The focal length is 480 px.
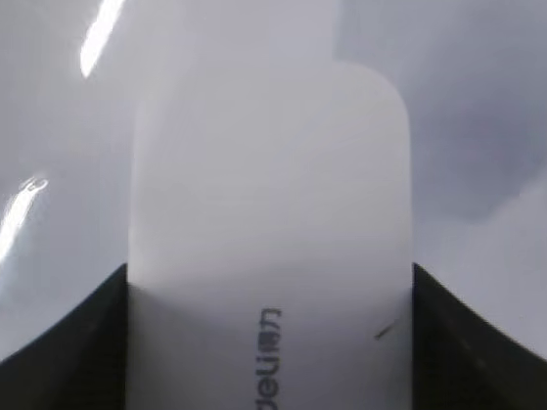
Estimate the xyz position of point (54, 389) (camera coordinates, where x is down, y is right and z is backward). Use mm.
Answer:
(27, -32, -71)

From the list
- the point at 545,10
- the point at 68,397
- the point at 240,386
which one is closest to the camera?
the point at 68,397

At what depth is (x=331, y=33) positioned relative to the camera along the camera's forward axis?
0.220 m

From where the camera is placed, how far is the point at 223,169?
0.106 metres

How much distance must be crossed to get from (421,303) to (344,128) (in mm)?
41

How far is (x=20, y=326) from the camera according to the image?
0.306 meters

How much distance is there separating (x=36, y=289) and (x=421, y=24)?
26.1 cm

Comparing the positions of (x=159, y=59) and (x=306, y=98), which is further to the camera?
(x=159, y=59)

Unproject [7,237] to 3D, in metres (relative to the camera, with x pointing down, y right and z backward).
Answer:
(0.019, -0.159, -0.289)

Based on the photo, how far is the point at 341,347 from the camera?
0.335 ft

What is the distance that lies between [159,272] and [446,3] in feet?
0.579

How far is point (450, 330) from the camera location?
0.281ft

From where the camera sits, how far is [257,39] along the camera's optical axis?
22.8cm

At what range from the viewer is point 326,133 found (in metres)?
0.107

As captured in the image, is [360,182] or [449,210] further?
[449,210]

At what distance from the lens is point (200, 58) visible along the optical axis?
9.30 inches

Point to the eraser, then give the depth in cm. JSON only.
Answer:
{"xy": [269, 268], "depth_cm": 10.3}
